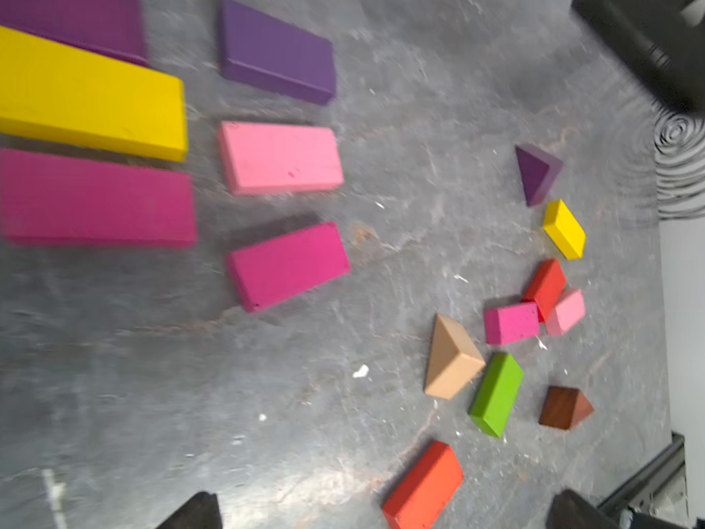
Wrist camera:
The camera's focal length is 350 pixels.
<question>What is the length of the purple brick at column 272, row 55 at its widest or tallest, whichever is longer?</question>
<answer>Roughly 6 cm.</answer>
<question>How much distance separates the camera from the magenta brick at column 511, row 323?</question>
<answer>Roughly 30 cm.</answer>
